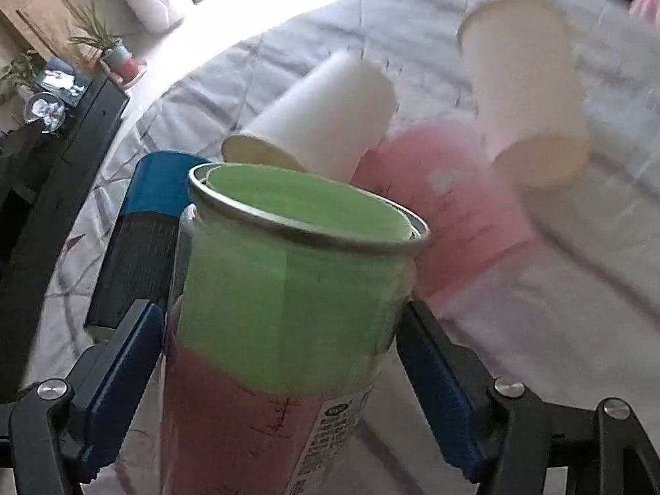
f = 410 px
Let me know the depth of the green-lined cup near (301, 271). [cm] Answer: 8.7 cm.
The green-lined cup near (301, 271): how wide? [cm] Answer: 5.3 cm.
